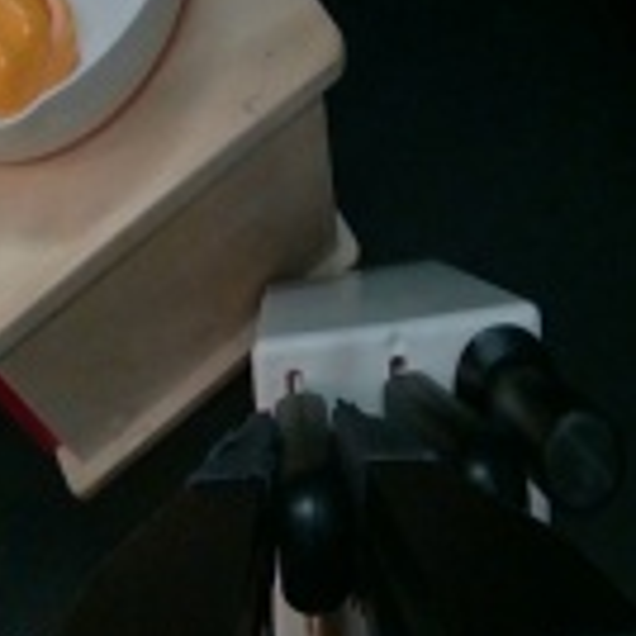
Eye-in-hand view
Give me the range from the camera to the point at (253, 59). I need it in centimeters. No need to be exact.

23 centimeters

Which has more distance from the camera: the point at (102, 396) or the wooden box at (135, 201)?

the point at (102, 396)

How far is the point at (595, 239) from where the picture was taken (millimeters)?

320 millimeters

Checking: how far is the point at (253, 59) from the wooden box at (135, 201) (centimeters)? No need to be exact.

5 centimeters

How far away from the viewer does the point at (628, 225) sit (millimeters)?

320 millimeters

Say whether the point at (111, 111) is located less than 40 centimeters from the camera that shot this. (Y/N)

Y

